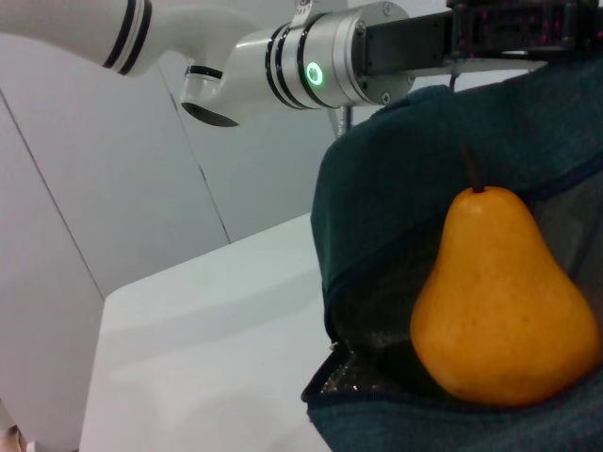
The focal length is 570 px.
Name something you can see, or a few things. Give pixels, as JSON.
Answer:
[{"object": "bag", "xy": [396, 198]}]

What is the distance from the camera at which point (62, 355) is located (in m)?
1.372

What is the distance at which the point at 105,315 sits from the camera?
65.8 cm

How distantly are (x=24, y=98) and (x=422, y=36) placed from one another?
111.8 centimetres

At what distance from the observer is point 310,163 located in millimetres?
1309

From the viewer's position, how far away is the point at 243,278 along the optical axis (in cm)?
64.9

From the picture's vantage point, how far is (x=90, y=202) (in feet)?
4.193

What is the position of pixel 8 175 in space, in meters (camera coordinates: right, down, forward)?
(-0.640, -0.112, 1.233)

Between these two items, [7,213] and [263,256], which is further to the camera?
[7,213]

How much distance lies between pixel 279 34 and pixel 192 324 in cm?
30.7

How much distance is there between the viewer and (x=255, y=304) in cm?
57.5

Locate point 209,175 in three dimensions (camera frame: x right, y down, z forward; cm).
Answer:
(-22.2, -11.8, 128.9)

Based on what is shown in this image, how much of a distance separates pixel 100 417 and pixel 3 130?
95.2 centimetres

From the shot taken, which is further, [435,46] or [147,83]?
[147,83]

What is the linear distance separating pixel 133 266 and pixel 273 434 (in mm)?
1028

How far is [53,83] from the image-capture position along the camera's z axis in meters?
1.198

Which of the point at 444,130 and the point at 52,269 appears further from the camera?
the point at 52,269

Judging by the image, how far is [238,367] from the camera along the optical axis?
47.1 centimetres
